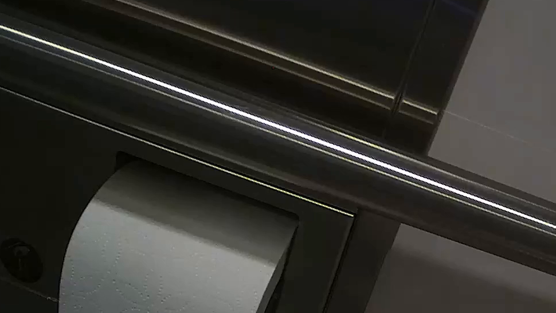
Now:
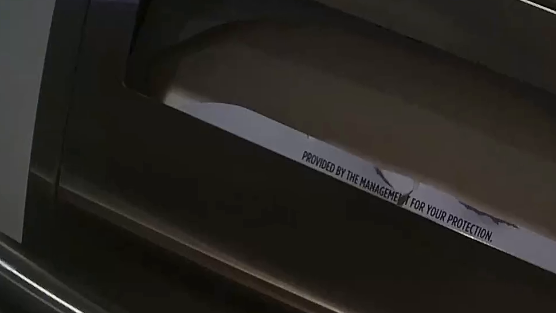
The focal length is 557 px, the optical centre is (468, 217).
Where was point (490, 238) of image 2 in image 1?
out of view
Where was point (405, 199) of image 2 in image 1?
out of view
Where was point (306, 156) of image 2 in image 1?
out of view
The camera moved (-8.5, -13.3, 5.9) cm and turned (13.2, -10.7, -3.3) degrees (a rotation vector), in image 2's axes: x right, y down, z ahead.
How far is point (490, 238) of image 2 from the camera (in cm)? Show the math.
In image 1: out of view, so can't triangulate
Depth by eye ~ 27.6 cm
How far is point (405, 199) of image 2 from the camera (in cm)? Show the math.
In image 1: out of view, so can't triangulate
Depth by eye ~ 28.3 cm
